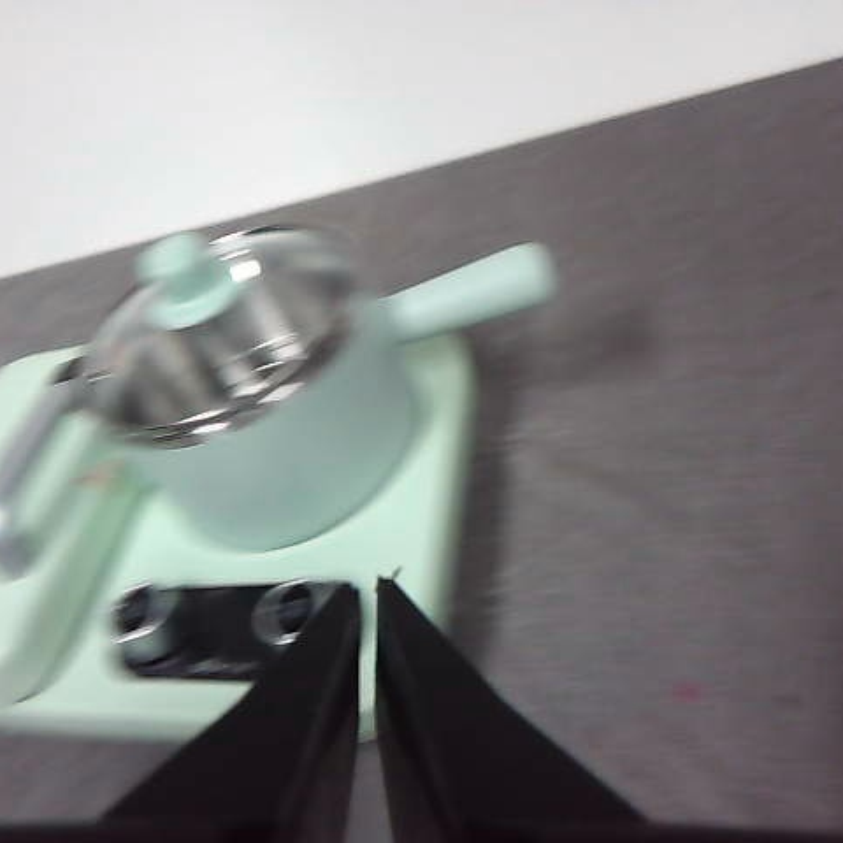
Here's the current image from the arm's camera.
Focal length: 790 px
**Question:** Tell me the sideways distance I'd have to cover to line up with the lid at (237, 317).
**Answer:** 0.062 metres left, approximately.

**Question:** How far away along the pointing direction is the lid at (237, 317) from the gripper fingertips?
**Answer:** Around 0.274 metres to go.

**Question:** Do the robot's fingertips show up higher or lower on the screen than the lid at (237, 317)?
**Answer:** In the picture, the robot's fingertips appear lower than the lid at (237, 317).

